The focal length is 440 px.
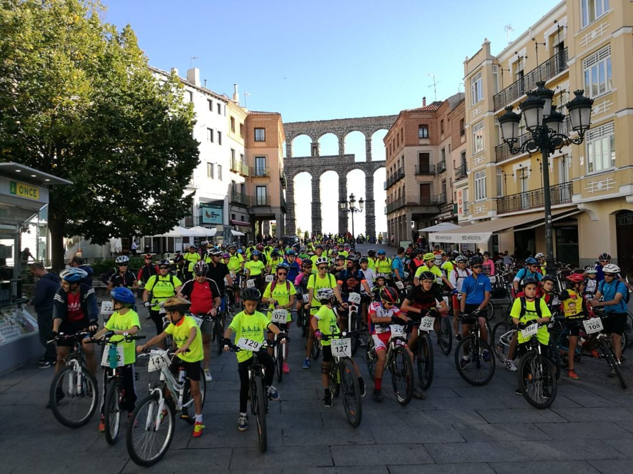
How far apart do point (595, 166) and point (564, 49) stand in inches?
245

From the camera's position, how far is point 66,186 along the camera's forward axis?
1734 cm

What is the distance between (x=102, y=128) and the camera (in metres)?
17.6

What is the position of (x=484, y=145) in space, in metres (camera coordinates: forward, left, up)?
(27.14, -10.24, 5.59)

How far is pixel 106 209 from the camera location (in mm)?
18203

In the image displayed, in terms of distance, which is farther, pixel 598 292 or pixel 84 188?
pixel 84 188

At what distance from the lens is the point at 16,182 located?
8.38m

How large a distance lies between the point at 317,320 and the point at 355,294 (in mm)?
2011

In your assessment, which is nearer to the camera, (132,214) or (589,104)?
(589,104)

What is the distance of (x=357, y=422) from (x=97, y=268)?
17.9 meters

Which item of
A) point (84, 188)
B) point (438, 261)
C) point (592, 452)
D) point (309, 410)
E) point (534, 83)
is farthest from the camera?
point (534, 83)

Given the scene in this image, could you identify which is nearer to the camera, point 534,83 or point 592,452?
point 592,452

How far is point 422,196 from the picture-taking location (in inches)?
1810

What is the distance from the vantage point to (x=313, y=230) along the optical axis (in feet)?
235

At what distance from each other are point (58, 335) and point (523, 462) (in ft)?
18.4

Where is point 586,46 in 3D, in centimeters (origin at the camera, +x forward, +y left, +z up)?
(1825, -1109, 782)

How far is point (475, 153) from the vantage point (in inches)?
1126

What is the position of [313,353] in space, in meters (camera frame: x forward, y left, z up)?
(8.62, 0.05, -2.27)

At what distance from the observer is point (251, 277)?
13477mm

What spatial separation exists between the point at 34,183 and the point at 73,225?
452 inches

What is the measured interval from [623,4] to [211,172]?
101ft

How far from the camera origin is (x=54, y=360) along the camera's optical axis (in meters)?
8.11

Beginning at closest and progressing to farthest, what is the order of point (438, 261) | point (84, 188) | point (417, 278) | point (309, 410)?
point (309, 410)
point (417, 278)
point (438, 261)
point (84, 188)
